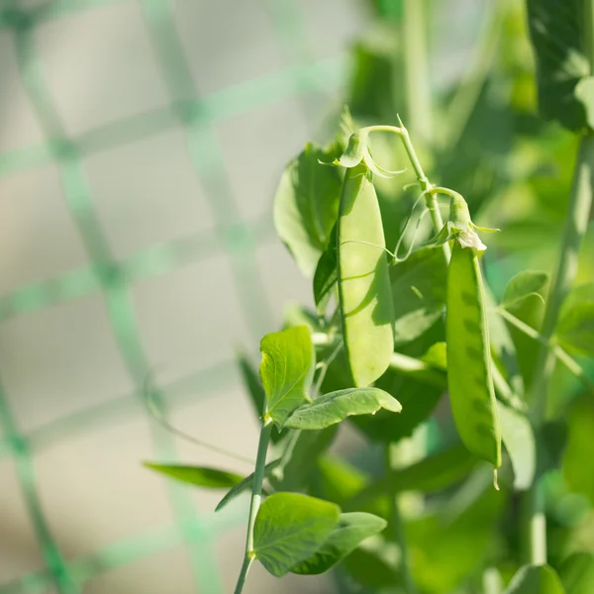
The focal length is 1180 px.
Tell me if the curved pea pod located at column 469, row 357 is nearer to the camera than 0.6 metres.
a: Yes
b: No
a
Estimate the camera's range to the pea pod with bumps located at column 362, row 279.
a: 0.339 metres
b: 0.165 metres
a
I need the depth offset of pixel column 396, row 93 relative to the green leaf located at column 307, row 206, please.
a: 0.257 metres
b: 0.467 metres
a
